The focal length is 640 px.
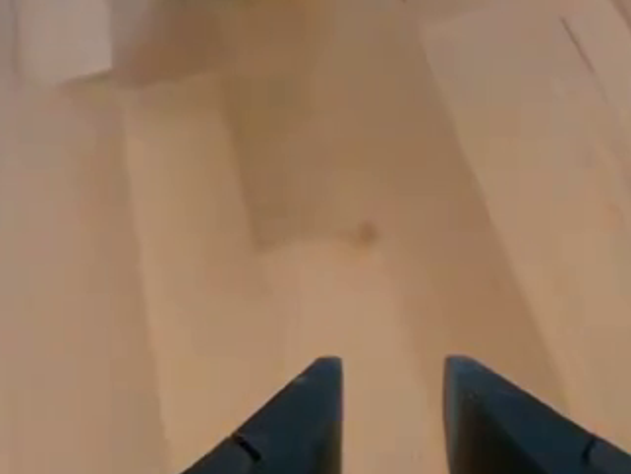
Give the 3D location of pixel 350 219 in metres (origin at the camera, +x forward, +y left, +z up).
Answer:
(0.257, -0.014, 0.007)

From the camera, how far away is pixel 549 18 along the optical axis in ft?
0.97

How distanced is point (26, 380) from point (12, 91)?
0.14 meters

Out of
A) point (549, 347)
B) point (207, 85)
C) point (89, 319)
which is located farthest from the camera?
point (207, 85)

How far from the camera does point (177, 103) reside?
0.968 feet

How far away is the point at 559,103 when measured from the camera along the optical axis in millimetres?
273

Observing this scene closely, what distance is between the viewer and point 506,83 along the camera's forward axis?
0.28m

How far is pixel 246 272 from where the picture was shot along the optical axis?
0.824ft

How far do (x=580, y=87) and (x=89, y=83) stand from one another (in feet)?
0.73

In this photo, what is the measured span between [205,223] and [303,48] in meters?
0.10

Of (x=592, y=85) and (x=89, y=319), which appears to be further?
(x=592, y=85)

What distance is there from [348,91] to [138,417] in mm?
163

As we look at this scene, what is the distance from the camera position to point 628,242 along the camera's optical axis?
9.41 inches

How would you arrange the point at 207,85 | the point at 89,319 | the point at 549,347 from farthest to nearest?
the point at 207,85, the point at 89,319, the point at 549,347

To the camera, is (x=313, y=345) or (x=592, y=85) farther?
(x=592, y=85)

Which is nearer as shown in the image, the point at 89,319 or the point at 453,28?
the point at 89,319

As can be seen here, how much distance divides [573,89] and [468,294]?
10.8 cm

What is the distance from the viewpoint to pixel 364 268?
247mm

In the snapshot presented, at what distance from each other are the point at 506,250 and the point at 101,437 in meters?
0.17

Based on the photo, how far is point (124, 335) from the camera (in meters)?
0.24

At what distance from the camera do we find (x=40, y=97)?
1.003 feet

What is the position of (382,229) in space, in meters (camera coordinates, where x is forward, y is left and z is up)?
(0.254, -0.027, 0.003)

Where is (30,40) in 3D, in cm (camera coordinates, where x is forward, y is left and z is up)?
(32.4, 14.0, 9.6)
